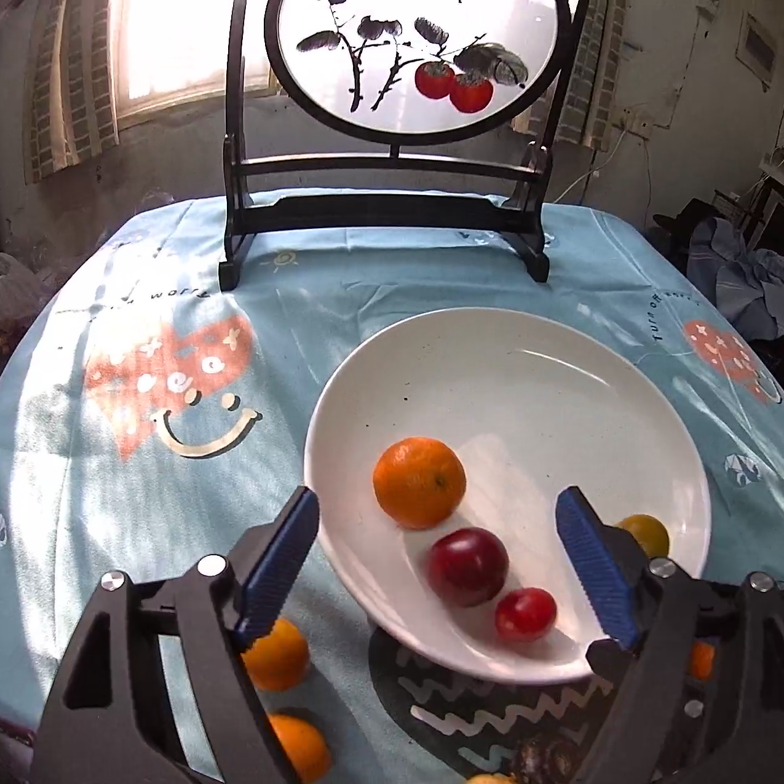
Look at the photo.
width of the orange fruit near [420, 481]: 0.05 m
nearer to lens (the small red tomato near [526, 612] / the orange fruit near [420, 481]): the small red tomato
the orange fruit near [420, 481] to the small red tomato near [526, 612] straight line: 0.08 m
